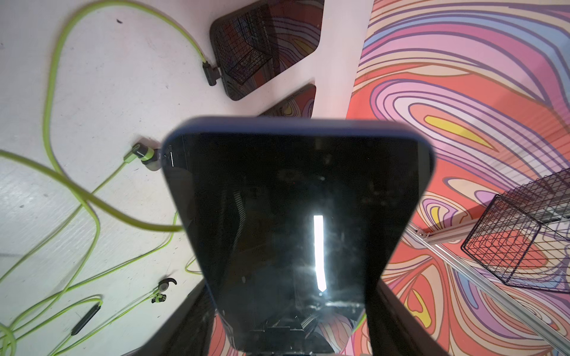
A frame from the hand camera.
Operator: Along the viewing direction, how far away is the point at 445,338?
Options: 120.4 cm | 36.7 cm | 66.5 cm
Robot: 66.5 cm
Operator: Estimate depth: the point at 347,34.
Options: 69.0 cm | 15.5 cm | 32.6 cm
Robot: 32.6 cm
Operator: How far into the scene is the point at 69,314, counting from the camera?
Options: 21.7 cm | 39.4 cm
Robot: 21.7 cm
